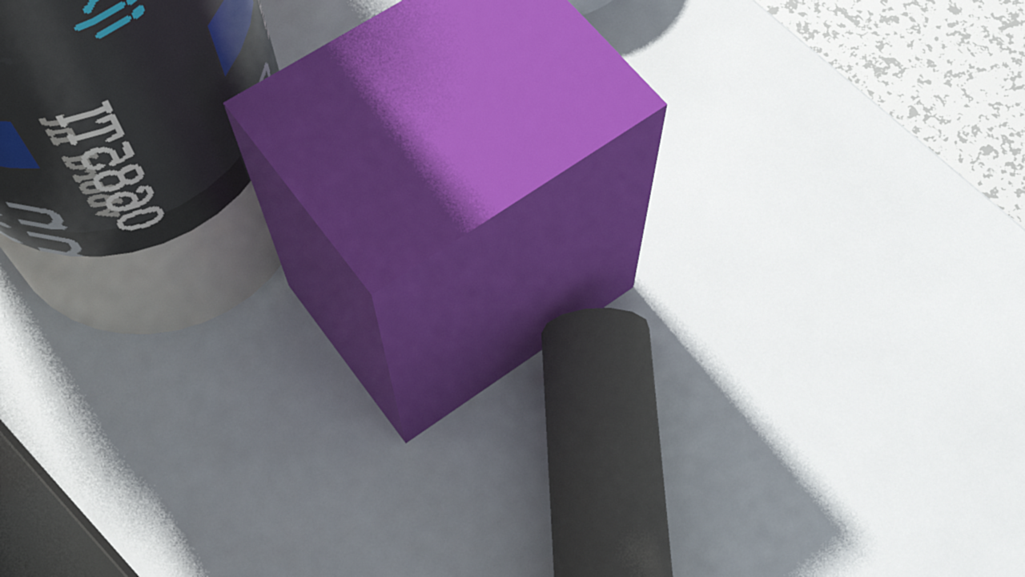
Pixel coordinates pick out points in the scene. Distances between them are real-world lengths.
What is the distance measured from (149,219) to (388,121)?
0.059 metres

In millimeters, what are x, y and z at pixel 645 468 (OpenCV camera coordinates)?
(28, 38, 266)

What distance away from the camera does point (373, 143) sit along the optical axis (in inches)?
9.36

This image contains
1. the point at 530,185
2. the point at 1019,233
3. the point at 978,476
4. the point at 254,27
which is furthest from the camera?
the point at 1019,233

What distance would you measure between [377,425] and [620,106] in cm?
10.0

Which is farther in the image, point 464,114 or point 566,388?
point 566,388

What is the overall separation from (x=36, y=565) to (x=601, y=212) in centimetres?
14.3

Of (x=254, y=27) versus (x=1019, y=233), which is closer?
(x=254, y=27)

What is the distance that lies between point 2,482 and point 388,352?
10.0 centimetres

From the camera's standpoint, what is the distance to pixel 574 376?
0.275 metres

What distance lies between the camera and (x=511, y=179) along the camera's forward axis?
0.234 meters

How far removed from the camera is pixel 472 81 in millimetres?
244

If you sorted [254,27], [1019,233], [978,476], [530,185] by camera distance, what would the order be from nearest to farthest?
1. [530,185]
2. [254,27]
3. [978,476]
4. [1019,233]

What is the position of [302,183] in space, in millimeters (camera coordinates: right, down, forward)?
(-39, -19, 234)

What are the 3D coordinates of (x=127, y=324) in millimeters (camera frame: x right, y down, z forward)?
(-92, 8, 301)

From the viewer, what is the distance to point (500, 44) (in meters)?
0.248

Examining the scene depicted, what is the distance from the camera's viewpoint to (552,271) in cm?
26.9

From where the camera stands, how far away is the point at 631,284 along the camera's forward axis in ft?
1.013

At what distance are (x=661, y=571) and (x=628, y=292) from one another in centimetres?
7.7

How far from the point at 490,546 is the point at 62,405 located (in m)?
0.106

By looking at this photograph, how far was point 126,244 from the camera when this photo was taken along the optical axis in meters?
0.267

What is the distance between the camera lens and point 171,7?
221 millimetres
